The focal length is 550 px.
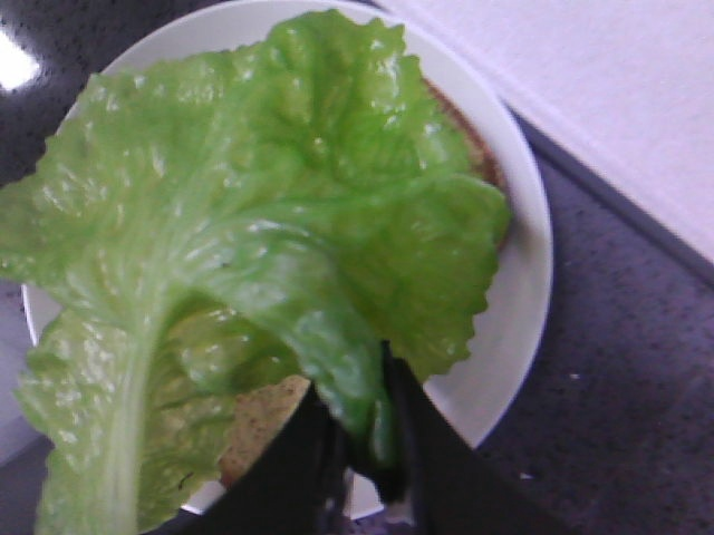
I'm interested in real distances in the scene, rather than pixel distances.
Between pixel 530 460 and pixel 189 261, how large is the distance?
14.0 cm

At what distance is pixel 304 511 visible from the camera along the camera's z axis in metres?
0.065

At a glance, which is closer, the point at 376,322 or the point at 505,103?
the point at 376,322

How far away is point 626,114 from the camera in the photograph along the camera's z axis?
7.57 inches

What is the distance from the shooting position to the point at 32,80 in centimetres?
22.9

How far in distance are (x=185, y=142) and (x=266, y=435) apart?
10.0cm

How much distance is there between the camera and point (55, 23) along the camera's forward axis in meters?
0.232

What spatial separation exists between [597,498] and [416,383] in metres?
0.122

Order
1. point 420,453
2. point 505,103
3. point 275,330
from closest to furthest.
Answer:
point 420,453, point 275,330, point 505,103

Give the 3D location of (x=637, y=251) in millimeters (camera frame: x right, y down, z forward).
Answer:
(99, -1, 194)

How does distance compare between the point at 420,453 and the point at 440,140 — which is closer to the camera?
the point at 420,453

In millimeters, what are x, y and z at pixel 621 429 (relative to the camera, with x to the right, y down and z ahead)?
(90, 59, 187)

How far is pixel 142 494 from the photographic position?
0.121m

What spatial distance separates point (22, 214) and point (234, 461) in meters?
0.098

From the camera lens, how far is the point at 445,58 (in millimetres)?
187

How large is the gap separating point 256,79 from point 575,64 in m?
0.127

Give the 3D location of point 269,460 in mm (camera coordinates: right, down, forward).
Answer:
(-12, 29, 79)

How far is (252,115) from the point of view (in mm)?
122

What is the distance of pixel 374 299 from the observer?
0.401 ft

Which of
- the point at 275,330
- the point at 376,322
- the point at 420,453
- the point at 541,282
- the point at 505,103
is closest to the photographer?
the point at 420,453

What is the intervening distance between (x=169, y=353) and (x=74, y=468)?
0.033m

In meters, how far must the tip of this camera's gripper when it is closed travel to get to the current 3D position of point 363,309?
0.020

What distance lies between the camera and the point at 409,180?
5.19 inches

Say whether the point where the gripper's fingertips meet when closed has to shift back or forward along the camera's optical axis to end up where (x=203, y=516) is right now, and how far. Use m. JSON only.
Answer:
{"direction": "back", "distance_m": 0.051}

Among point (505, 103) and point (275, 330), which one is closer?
point (275, 330)

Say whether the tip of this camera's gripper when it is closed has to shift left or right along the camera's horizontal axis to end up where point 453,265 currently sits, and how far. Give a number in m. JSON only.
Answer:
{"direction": "right", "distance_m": 0.021}

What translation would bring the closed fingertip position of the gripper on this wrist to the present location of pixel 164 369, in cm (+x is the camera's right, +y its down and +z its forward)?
(-4.3, -0.8, 0.0)
